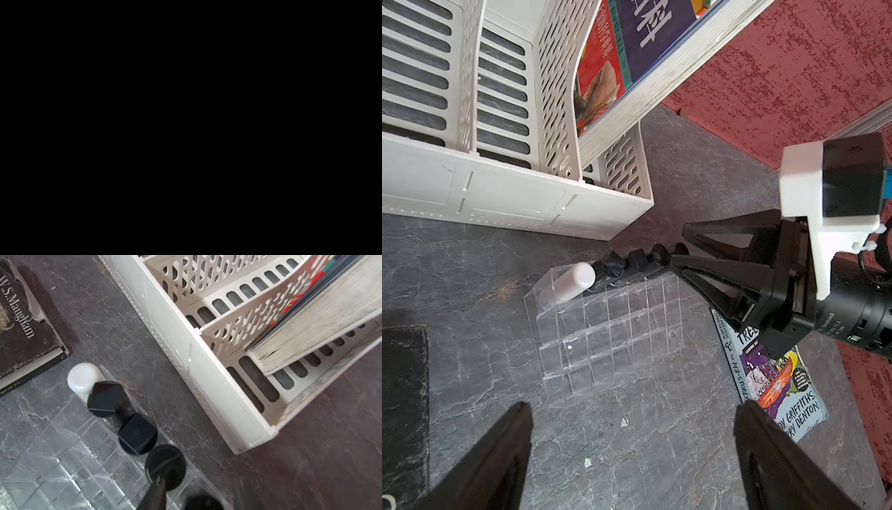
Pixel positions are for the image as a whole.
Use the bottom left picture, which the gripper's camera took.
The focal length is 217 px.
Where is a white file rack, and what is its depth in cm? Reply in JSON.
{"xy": [193, 366], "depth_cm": 18.5}
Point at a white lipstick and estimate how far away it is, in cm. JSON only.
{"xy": [84, 378], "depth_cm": 12.6}
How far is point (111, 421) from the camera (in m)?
0.120
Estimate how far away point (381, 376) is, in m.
0.258
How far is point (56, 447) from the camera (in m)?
0.197
